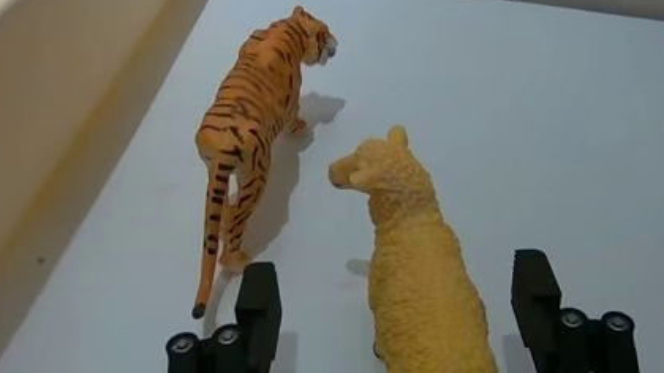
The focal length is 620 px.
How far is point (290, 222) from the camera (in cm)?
24.5
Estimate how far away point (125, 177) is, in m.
0.251
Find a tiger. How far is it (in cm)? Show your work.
Pixel: (253, 106)
Edge pixels: (196, 139), (270, 171)
Apparent size = √((270 − 196)² + (171 − 139)²) = 81 px
Real size ≈ 2.7 cm
Depth = focal length × real size / apparent size = 620 × 2.7 / 81 = 20.7 cm
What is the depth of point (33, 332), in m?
0.200
